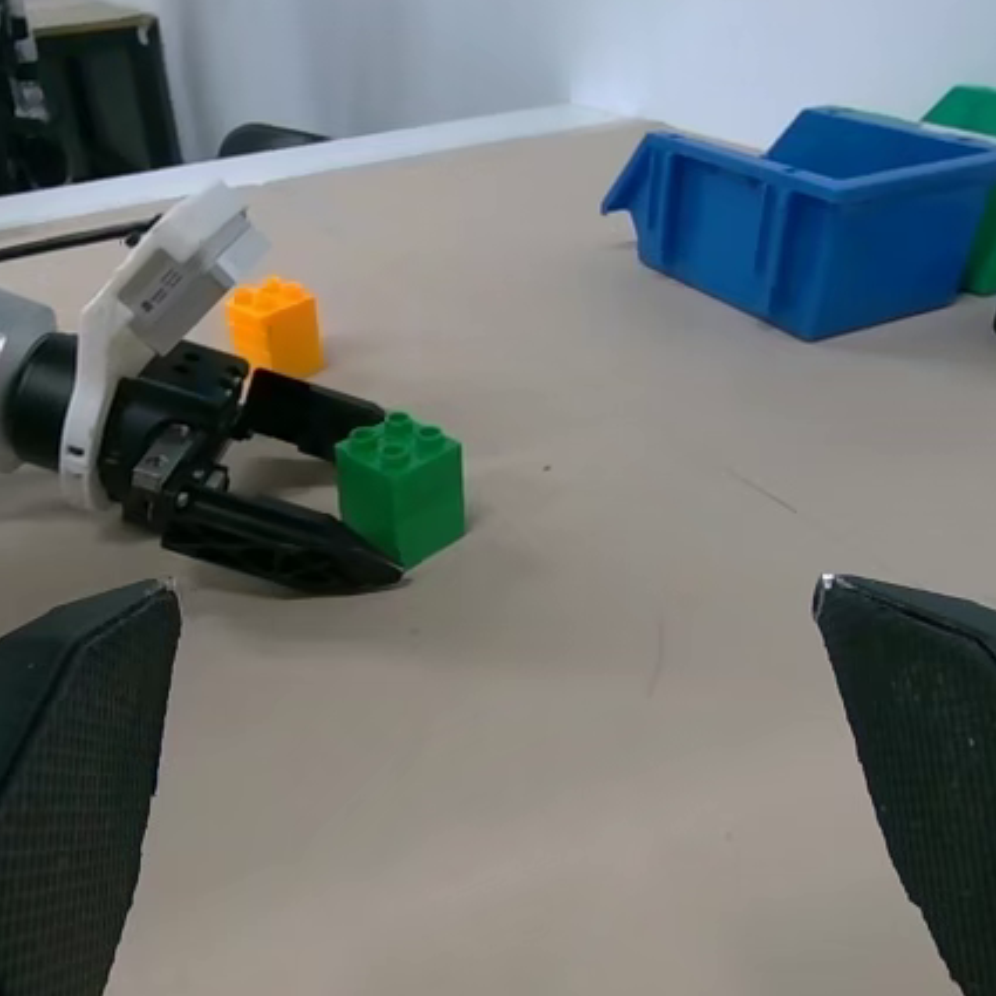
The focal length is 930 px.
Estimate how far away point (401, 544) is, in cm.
29.8
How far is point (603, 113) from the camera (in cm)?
85.9
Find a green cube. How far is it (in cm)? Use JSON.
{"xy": [399, 467], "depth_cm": 29.0}
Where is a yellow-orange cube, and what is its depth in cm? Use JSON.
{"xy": [273, 315], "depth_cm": 41.3}
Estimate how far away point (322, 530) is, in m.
0.289
